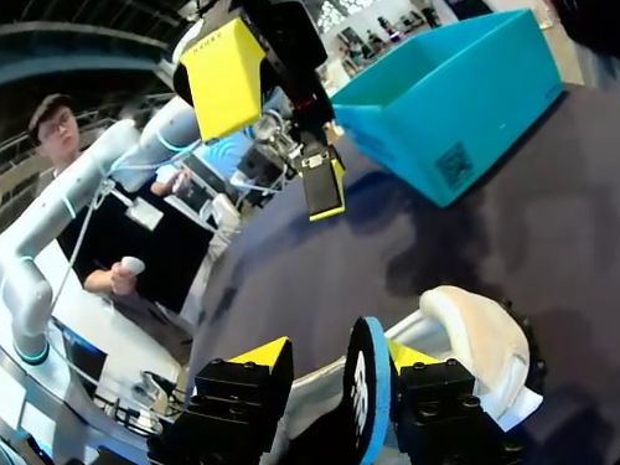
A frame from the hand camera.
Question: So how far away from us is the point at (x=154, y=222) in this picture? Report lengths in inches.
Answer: around 30.7 inches

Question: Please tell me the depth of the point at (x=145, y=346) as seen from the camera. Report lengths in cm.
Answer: around 232.1 centimeters

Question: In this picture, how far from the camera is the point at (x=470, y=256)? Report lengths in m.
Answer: around 0.217 meters

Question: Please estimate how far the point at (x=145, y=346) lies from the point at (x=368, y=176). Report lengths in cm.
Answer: around 304.0 centimeters

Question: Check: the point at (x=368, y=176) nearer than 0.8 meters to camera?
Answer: yes

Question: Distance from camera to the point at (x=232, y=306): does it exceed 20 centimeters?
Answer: yes

